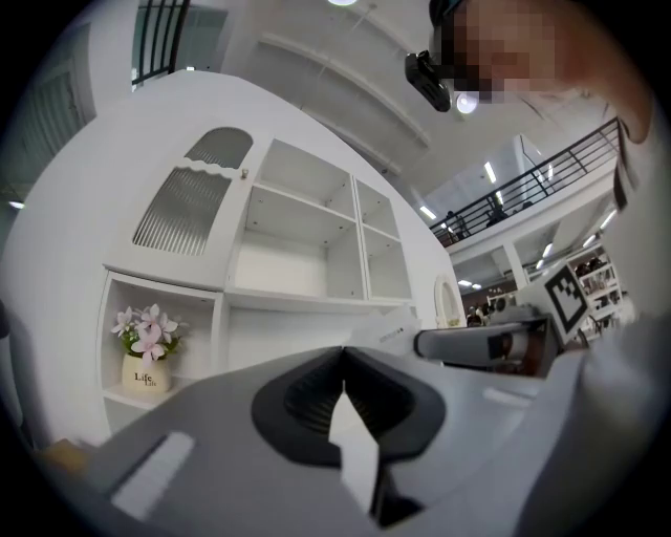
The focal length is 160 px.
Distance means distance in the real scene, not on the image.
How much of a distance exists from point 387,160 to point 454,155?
2231mm

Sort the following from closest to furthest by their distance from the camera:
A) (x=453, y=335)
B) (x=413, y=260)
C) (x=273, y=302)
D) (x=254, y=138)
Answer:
(x=453, y=335) → (x=273, y=302) → (x=254, y=138) → (x=413, y=260)

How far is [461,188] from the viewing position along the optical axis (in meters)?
4.474

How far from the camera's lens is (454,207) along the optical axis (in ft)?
16.281

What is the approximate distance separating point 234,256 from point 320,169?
0.575 m

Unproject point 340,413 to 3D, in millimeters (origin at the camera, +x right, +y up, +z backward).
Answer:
(5, -564, -478)

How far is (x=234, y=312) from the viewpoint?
0.465 metres

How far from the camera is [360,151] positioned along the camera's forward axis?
14.195 ft

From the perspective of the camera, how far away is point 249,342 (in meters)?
0.458

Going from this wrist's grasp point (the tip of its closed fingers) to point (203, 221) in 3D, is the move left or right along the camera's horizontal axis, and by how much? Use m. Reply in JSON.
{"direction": "left", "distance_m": 0.321}

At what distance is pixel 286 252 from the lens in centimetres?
66.4

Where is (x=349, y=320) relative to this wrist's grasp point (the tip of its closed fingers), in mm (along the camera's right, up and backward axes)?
(42, -195, -603)

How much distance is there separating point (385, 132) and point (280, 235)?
5.209 meters

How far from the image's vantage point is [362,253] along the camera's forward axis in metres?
0.568

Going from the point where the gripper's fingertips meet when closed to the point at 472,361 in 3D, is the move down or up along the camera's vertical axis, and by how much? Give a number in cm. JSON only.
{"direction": "down", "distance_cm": 2.3}

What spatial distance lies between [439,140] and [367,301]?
5.760m

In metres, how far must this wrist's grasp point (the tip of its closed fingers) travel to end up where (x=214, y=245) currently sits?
0.348

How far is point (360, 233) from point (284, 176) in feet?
1.600

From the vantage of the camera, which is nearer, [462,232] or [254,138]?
[254,138]

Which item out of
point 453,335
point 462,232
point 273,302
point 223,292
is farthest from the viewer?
point 462,232

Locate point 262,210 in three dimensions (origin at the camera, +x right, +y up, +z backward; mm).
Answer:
(-269, 201, -507)

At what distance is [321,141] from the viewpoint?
1.203 metres

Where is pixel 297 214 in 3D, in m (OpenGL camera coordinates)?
(-0.151, 0.191, -0.546)

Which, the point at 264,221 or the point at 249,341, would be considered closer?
the point at 249,341

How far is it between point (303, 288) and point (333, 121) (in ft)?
16.271

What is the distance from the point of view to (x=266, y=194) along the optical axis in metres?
0.446

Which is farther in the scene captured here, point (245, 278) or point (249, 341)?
point (245, 278)
